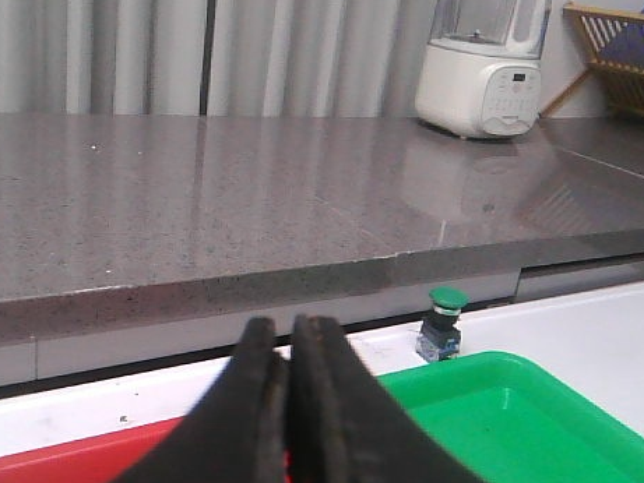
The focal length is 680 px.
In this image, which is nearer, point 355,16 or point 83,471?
point 83,471

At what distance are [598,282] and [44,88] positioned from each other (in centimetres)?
92.8

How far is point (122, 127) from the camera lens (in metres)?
1.106

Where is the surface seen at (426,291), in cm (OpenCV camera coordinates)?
(12.4, 5.8, 82.1)

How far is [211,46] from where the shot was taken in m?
1.242

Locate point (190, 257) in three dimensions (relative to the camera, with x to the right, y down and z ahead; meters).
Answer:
(-0.131, 0.016, 0.677)

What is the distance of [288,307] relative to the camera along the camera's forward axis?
2.337 feet

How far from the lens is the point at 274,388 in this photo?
102mm

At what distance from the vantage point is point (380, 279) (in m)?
0.762

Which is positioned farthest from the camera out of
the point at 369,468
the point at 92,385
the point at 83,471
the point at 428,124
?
the point at 428,124

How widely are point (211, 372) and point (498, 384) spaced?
288 millimetres

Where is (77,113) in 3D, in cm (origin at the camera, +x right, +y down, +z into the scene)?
(-41.6, -21.8, 114.7)

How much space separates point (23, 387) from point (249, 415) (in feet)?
1.925

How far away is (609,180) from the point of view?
1.202 metres

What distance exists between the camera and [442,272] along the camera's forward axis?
2.658 ft

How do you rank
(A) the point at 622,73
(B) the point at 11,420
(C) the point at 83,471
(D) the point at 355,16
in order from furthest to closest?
(A) the point at 622,73 → (D) the point at 355,16 → (B) the point at 11,420 → (C) the point at 83,471

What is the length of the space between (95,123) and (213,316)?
0.570 m

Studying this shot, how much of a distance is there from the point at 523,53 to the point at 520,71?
36 mm

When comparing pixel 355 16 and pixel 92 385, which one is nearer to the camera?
pixel 92 385

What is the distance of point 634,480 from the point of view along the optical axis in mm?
602

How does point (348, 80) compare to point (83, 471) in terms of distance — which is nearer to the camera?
point (83, 471)

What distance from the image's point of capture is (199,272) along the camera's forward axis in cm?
64.8

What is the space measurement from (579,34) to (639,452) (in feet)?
4.280
